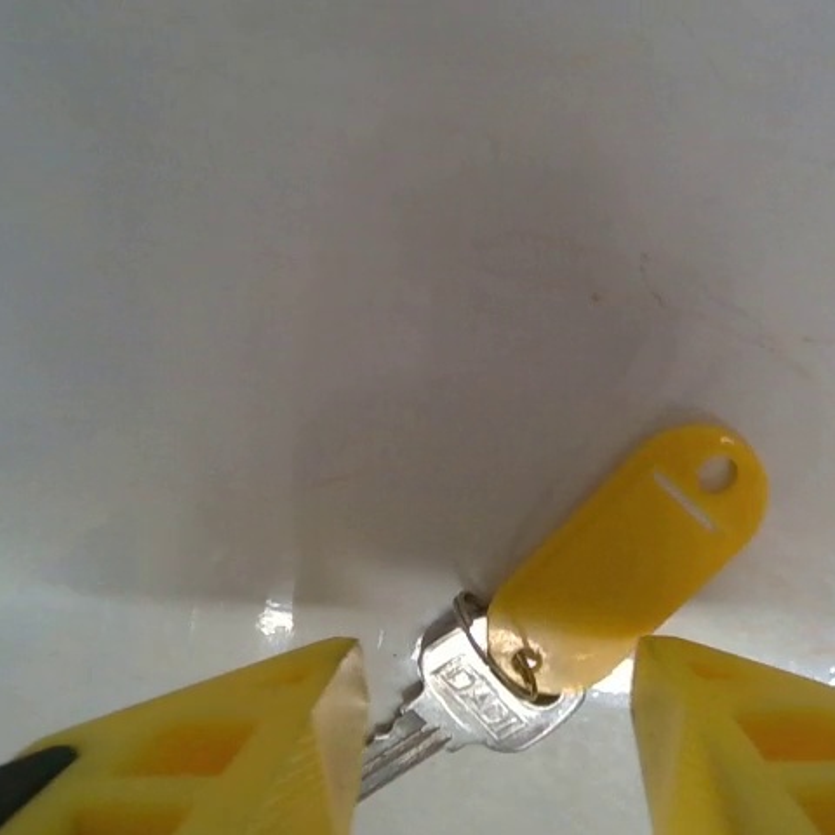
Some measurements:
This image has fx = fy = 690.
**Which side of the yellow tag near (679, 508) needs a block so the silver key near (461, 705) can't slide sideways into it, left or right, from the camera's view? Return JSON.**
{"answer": "left"}

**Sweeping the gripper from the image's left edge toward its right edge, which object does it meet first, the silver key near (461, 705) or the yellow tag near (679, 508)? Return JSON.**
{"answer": "the silver key"}

